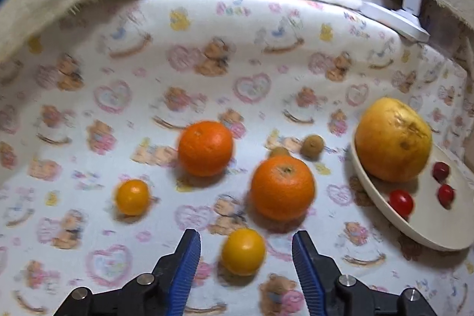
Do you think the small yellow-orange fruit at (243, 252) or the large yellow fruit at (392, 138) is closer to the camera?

the small yellow-orange fruit

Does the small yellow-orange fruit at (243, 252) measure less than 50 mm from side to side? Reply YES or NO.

YES

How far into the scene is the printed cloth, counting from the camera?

174 mm

